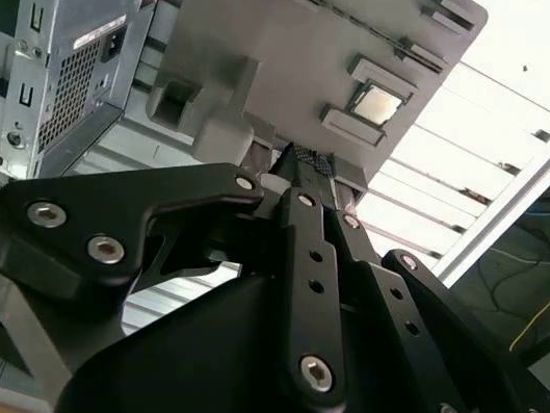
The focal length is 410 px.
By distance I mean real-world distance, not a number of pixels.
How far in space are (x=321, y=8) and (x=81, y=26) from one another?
0.607 ft

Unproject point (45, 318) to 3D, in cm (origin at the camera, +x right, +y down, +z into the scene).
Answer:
(-3.8, 1.9, 6.9)

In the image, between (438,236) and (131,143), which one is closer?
(131,143)

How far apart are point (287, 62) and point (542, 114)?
23.2 centimetres

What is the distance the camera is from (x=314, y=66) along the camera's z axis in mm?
336

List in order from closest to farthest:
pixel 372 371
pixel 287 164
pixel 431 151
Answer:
pixel 372 371, pixel 287 164, pixel 431 151

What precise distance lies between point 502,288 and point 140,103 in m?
1.641

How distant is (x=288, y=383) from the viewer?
0.063m

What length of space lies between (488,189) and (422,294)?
339 mm

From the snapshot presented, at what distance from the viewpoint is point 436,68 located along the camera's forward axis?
1.022ft

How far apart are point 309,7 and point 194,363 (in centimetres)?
28.5

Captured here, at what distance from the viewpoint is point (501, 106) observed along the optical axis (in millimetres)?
358

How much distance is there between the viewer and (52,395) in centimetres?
6.7

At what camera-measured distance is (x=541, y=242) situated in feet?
4.759

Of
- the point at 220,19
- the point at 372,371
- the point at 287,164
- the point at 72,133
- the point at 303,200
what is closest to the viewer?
the point at 372,371

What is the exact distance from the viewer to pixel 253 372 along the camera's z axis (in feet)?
0.229

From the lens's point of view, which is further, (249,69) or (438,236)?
(438,236)

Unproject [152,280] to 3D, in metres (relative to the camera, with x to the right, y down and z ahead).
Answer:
(-0.029, 0.018, 0.099)

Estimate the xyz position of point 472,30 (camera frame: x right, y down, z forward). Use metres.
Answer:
(0.145, -0.129, 0.295)

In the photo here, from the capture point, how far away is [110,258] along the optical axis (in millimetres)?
72

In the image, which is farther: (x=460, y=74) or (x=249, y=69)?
(x=460, y=74)

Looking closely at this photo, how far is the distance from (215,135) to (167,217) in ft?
0.451

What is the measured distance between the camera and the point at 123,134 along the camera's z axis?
38.7cm
